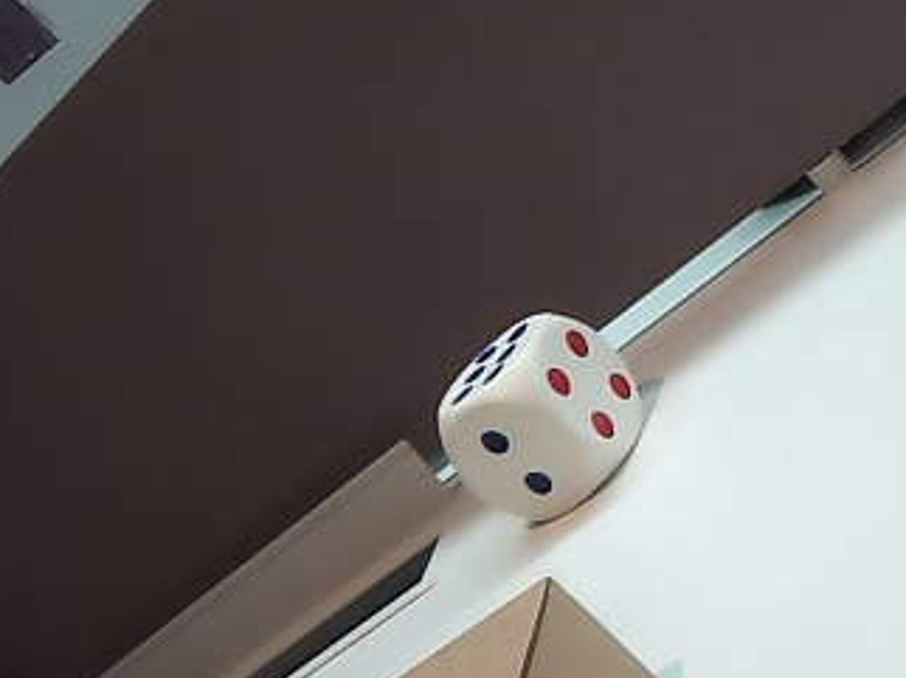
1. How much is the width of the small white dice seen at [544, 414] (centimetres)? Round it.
11 centimetres
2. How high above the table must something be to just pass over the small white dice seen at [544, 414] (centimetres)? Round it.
8 centimetres
